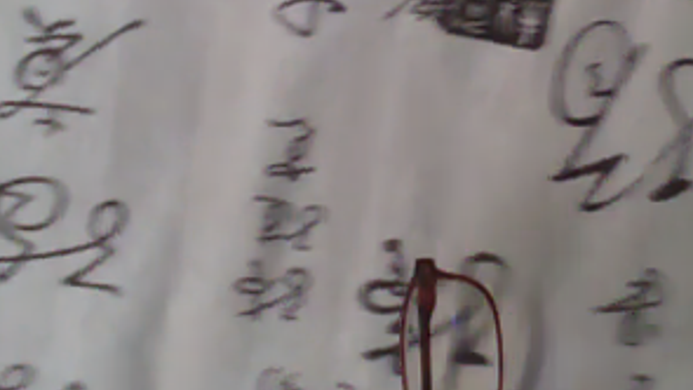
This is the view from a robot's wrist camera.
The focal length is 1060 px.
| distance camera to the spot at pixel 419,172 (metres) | 0.285 |
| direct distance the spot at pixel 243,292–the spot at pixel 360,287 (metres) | 0.033 |
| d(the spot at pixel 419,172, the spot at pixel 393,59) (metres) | 0.031 |
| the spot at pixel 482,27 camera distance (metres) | 0.276 |
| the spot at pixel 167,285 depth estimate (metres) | 0.302 |
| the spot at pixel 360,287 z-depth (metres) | 0.292 |
